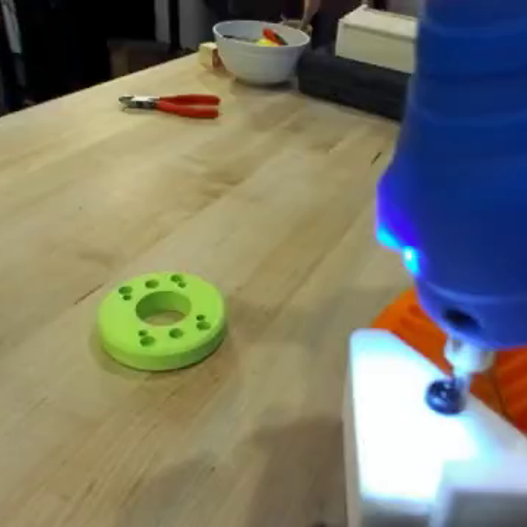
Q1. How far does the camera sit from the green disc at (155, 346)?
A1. It's roughly 35.2 cm from the lens.

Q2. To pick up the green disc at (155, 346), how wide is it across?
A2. 8.5 cm

